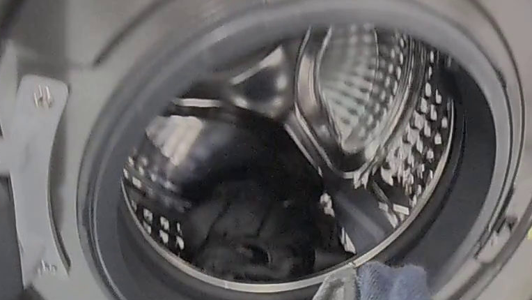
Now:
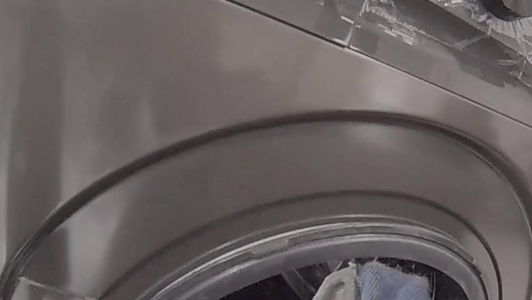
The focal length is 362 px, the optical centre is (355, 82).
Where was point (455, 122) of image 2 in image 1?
out of view
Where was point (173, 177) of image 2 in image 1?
out of view
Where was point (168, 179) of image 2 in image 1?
out of view
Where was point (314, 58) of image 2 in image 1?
out of view
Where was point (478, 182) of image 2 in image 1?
out of view
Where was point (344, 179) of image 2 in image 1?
out of view
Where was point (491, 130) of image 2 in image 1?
out of view
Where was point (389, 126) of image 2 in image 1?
out of view
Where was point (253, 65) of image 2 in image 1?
out of view
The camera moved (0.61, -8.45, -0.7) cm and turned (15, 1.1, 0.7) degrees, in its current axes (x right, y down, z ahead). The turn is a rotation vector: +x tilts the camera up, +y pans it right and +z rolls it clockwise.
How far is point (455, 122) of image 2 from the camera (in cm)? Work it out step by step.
In image 1: out of view, so can't triangulate
Depth by eye ≈ 21.5 cm
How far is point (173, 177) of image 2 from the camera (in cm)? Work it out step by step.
In image 1: out of view, so can't triangulate
Depth by eye ≈ 16.1 cm
